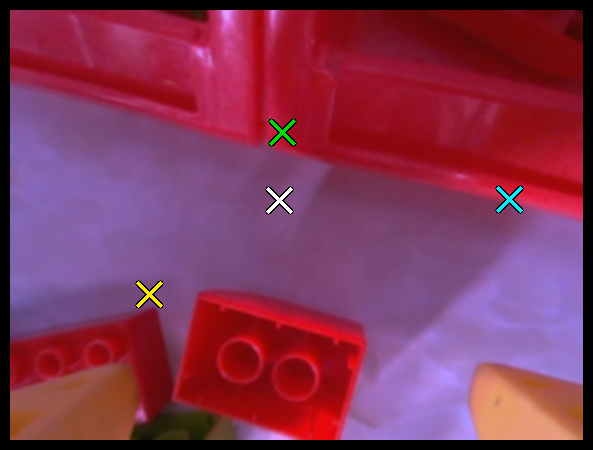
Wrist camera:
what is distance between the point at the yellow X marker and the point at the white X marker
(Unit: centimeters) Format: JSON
{"answer_cm": 5.5}

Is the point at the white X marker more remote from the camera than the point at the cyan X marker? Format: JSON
{"answer": true}

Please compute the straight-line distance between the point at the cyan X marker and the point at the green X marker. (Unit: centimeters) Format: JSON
{"answer_cm": 5.7}

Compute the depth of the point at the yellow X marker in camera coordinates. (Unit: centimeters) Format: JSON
{"answer_cm": 13.4}

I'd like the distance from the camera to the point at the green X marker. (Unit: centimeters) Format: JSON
{"answer_cm": 9.3}

